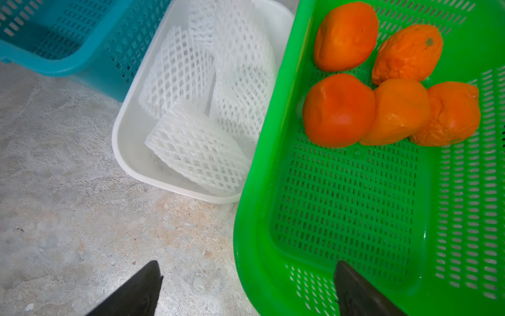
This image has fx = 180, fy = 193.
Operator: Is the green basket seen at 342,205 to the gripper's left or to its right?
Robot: right
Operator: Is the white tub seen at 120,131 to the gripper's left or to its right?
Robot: left
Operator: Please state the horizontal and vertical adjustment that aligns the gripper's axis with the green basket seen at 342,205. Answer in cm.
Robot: 12.6 right; 5.7 down
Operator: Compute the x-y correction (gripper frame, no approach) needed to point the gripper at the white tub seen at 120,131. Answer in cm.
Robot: 12.8 left; 3.8 up
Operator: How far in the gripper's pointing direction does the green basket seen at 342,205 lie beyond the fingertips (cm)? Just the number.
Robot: 12.5
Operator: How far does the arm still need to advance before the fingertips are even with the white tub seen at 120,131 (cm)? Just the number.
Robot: 11.2
